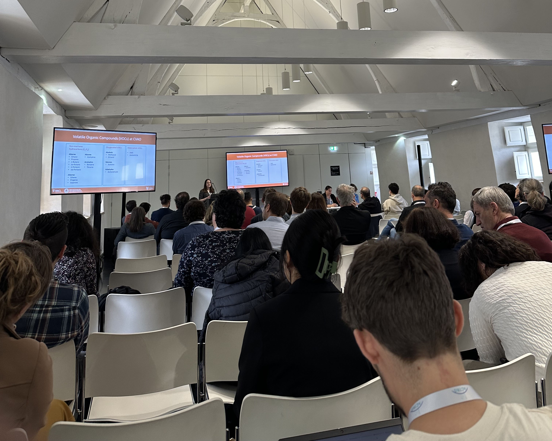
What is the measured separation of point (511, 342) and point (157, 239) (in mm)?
4434

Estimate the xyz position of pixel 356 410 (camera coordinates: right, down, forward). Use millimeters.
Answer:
(236, 553, 1058)

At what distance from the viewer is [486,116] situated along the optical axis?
877 centimetres

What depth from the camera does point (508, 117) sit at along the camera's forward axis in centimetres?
834

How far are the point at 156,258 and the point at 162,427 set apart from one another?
289 centimetres

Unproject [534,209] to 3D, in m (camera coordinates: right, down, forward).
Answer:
(2.48, -0.11, 3.48)

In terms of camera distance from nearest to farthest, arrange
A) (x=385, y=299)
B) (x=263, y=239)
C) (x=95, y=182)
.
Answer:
(x=385, y=299) → (x=263, y=239) → (x=95, y=182)

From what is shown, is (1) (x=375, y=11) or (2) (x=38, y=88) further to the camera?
(1) (x=375, y=11)

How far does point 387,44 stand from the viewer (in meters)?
4.59

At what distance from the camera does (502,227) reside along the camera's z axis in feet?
8.18

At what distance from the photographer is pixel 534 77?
273 inches

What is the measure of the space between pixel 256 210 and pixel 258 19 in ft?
24.5

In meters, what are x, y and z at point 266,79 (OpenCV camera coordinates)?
(-0.32, -4.95, 12.77)

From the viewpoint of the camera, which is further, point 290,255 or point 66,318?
point 66,318

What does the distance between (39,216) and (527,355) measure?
2.29 metres

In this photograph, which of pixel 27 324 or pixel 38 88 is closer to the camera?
pixel 27 324

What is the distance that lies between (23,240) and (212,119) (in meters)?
11.1

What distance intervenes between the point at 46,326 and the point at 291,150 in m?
11.5

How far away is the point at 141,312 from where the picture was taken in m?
2.20

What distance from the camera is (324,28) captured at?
998cm

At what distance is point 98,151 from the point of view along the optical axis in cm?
483

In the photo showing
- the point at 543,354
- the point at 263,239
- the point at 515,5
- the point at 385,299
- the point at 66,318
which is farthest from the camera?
the point at 515,5

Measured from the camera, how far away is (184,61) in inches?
168
